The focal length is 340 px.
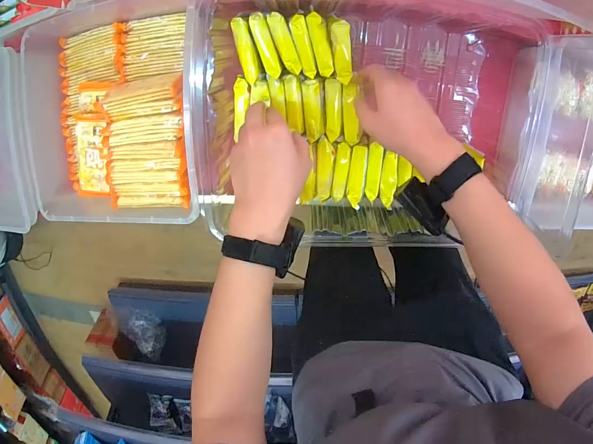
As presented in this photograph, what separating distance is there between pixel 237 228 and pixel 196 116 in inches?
5.79

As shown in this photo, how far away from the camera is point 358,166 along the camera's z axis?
1.565 ft

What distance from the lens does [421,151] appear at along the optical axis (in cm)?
33.5

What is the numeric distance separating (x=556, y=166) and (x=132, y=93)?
2.203 feet

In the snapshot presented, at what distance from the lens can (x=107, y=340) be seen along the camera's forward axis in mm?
1539

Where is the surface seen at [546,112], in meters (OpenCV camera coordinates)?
(0.335, -0.154, 0.355)

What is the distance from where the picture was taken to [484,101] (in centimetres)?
47.7

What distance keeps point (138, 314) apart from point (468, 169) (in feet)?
4.903

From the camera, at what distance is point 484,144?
50.2 cm

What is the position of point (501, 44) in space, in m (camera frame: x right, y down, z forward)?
(0.329, -0.304, 0.436)

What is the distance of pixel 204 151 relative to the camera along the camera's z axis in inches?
15.96

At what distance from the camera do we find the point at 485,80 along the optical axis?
18.25 inches

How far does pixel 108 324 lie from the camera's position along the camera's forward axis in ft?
5.014

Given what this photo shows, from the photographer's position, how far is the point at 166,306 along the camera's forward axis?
55.62 inches

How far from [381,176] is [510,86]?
0.292 meters

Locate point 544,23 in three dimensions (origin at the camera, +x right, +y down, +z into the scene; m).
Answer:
(0.311, -0.267, 0.300)
